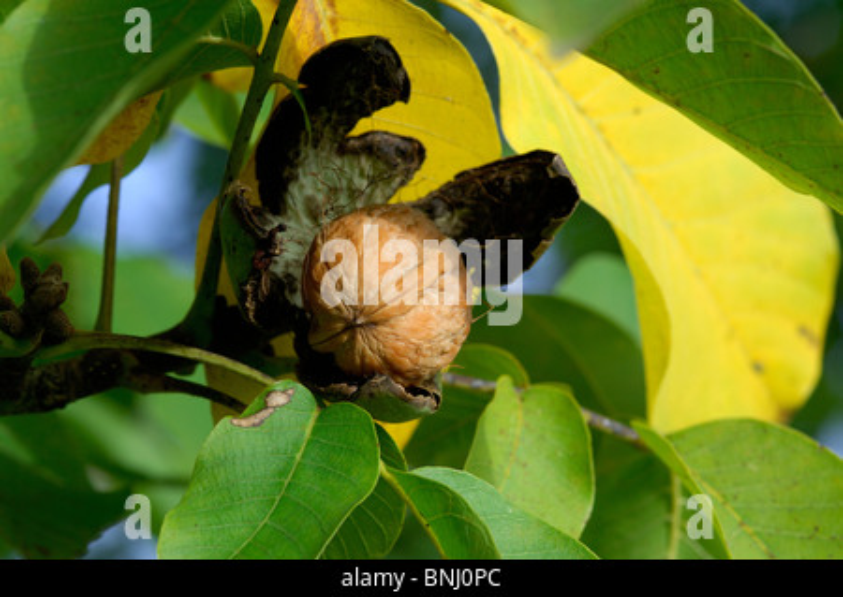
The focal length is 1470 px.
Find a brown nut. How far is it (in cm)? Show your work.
Location: (386, 294)
Opposite edges: (340, 218), (435, 373)
Size in pixels = √((435 - 340)² + (373 - 218)²) = 182 px
True size ≈ 3.6 cm
Depth = focal length × true size / size in pixels = 1470 × 3.6 / 182 = 29.1 cm
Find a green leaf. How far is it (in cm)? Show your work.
Location: (276, 481)
Opposite edges: (160, 551), (373, 425)
Size in pixels = √((373 - 160)² + (551 - 425)²) = 247 px
True size ≈ 4.5 cm
Depth = focal length × true size / size in pixels = 1470 × 4.5 / 247 = 26.8 cm
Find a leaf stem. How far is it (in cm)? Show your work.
Location: (147, 347)
Opposite edges: (38, 350), (274, 378)
Size in pixels = √((274 - 38)² + (378 - 350)²) = 238 px
True size ≈ 4.7 cm
Depth = focal length × true size / size in pixels = 1470 × 4.7 / 238 = 29.0 cm
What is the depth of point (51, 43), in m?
0.254
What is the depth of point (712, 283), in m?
0.419
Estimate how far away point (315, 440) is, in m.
0.274
